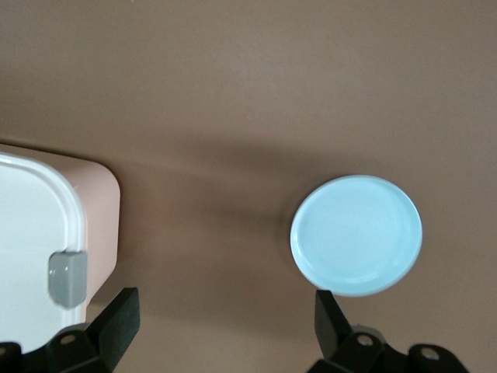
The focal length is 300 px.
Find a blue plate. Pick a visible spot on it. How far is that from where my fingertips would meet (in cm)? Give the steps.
Where the fingertips would meet: pixel (230, 297), depth ≈ 16.4 cm
Blue plate: pixel (356, 233), depth ≈ 44.5 cm
Forward = object depth - fingertip depth = 44.5 - 16.4 = 28.1 cm
Right of the fingertips ≈ 16.8 cm
Down from the fingertips ≈ 0.8 cm
Distance = sqrt(forward^2 + right^2 + down^2) = sqrt(28.1^2 + 16.8^2 + 0.8^2) = 32.7 cm
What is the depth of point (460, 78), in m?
0.387
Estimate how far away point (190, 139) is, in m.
0.430
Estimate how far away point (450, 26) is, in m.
0.373
